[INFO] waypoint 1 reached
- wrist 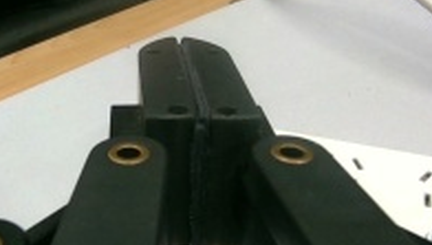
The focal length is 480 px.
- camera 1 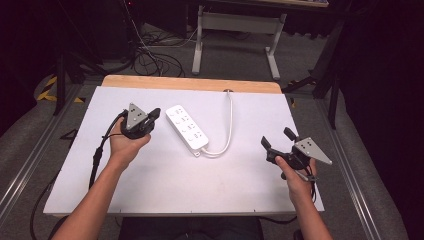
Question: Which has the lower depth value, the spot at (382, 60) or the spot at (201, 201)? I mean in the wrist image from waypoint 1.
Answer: From the camera's viewpoint, the closer of the spot at (382, 60) and the spot at (201, 201) is the spot at (201, 201).

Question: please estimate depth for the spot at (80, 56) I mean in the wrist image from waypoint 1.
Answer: Looking through the camera, the spot at (80, 56) is about 40.6 centimetres away.

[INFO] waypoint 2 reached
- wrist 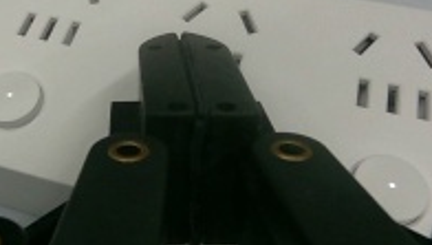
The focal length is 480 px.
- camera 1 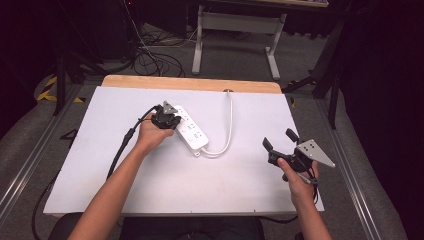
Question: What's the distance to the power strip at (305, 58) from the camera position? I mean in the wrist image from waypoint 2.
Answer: The camera depth at the power strip at (305, 58) is 11.7 centimetres.

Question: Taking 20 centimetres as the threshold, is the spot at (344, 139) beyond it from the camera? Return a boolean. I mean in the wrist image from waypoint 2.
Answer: False

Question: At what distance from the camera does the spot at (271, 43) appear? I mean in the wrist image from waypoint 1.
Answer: The estimated depth of the spot at (271, 43) from the camera is 38.3 centimetres.

